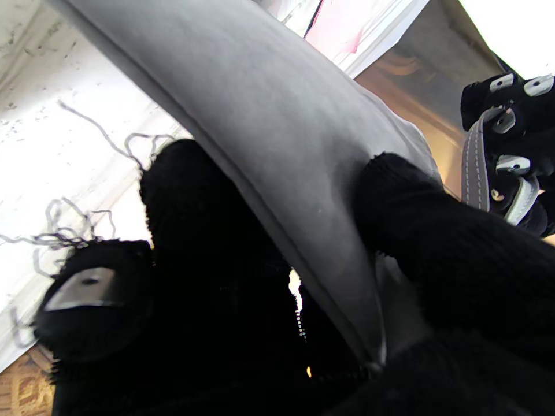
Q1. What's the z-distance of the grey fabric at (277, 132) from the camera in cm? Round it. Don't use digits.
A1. Nine centimetres

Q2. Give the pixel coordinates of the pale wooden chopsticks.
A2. Not in view

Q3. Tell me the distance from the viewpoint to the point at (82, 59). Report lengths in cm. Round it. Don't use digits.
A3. Sixteen centimetres

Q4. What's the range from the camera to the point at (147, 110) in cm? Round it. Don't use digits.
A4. Twenty-four centimetres

